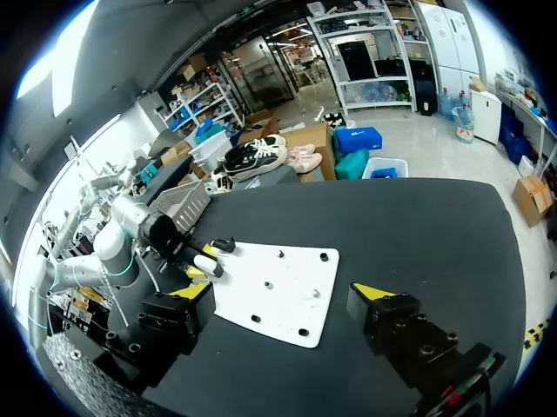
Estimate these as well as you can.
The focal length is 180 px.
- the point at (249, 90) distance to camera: 309 cm
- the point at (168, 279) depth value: 42 cm
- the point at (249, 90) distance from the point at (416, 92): 311 cm
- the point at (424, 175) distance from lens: 119 cm
